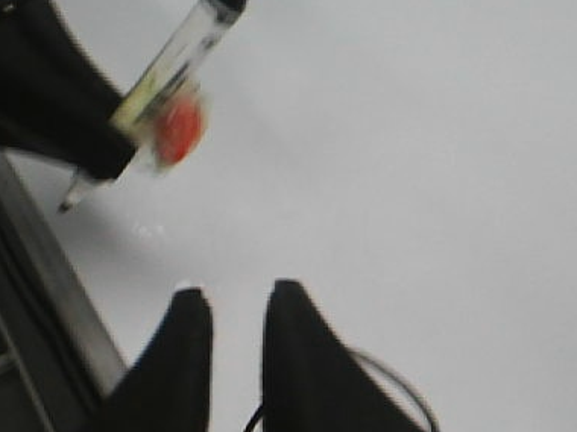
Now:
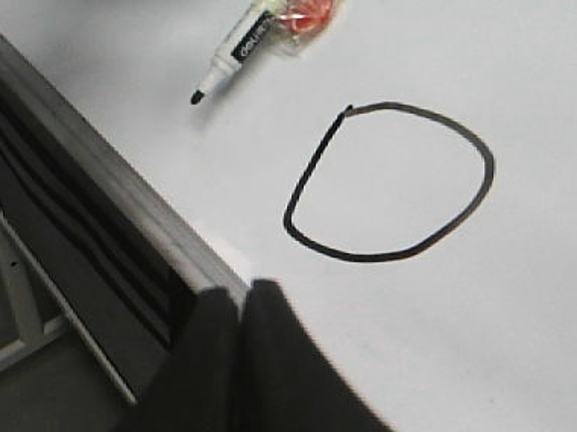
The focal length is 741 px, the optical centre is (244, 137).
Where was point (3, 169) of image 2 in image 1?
out of view
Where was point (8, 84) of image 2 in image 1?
[6, 219]
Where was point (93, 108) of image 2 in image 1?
[83, 268]
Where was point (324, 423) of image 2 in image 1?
on the gripper
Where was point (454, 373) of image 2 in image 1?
out of view
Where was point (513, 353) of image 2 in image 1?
out of view
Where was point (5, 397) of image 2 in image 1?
out of view
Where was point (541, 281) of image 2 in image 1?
out of view
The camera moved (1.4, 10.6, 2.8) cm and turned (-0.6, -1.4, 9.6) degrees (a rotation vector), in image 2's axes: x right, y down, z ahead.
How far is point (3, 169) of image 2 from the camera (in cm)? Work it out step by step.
In image 1: out of view, so can't triangulate
Depth: about 76.2 cm
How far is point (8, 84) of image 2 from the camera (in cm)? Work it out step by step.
In image 1: (6, 219)
Lens distortion: small
Corrected for the turn = (6, 219) rotated by (0.6, 1.4, -9.6) degrees = (42, 247)
Shift in y = 247 - 84 = 163 px
Pixels from centre = 247 - 137 = 110 px
Depth = (focal length * move down - pixels from centre * move ahead) / shift = (741 * 10.6 - 110 * 2.8) / 163 = (7854.6 - 308) / 163 = 7546.6 / 163 = 46.3 cm
